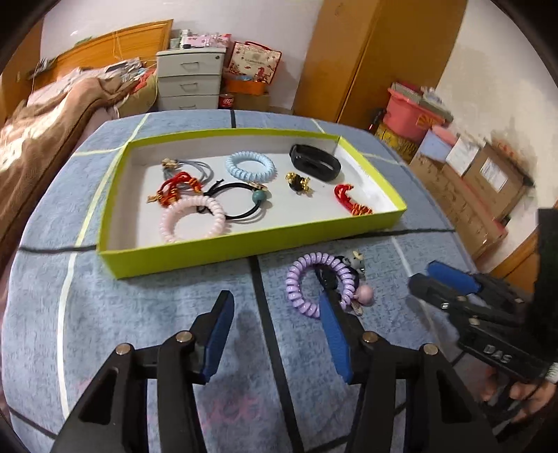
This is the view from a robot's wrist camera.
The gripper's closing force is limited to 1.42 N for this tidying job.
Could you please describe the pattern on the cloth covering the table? The cloth is greyish blue with dark and pale stripes crossing it.
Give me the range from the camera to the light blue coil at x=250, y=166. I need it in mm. 230 millimetres
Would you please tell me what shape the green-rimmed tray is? The tray is rectangular.
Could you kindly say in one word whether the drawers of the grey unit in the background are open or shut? Shut
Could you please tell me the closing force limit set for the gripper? The gripper's closing force is limited to 1.42 N.
